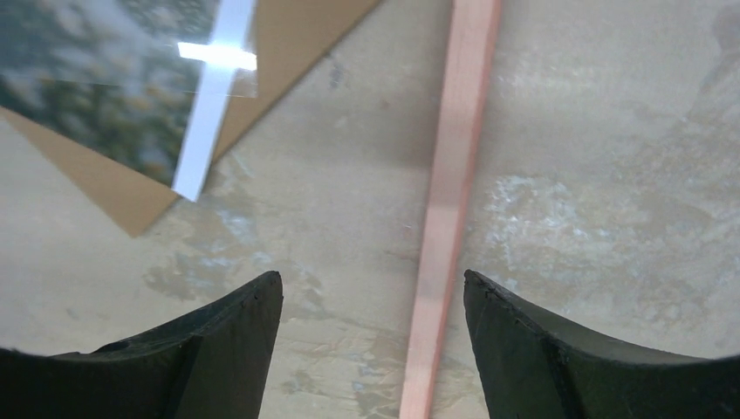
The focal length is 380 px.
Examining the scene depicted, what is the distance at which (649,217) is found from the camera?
0.643 ft

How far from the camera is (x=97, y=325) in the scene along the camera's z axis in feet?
0.932

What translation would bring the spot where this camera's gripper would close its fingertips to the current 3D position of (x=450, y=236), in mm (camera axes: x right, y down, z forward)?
(43, -14, 64)

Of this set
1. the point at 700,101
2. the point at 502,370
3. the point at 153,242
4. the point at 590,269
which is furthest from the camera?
the point at 153,242

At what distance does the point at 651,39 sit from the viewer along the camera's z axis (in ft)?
0.541

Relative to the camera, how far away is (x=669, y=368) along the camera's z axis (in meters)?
0.046

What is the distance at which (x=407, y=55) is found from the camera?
181 millimetres

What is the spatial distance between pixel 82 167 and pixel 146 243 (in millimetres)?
58

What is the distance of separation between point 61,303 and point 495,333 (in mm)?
320

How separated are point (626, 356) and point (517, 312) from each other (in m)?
0.034

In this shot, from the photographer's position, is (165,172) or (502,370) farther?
(165,172)

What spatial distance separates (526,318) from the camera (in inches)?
3.67

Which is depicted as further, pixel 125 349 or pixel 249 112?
pixel 249 112

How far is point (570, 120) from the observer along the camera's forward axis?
0.599ft

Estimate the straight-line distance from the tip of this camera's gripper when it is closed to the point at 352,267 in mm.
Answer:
86

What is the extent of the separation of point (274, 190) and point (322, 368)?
135 mm

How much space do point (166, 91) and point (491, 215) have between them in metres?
0.187

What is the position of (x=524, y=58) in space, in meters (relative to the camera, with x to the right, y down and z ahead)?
(0.069, -0.073, 0.175)

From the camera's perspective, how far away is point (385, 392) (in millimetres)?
270

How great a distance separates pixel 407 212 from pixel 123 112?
6.57 inches

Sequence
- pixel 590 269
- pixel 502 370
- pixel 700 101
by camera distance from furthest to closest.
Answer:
1. pixel 590 269
2. pixel 700 101
3. pixel 502 370

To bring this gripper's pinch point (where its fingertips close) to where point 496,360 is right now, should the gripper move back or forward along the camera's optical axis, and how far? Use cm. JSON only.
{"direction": "back", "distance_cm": 3.9}

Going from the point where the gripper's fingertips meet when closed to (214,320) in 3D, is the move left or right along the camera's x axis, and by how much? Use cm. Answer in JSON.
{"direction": "left", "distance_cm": 3.7}

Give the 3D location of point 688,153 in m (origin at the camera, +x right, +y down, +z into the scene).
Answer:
(0.151, -0.030, 0.181)

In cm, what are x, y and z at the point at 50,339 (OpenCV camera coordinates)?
(-26.0, 9.9, 29.8)

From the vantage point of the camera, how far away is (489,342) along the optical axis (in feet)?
0.379

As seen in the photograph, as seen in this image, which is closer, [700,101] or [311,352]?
[700,101]
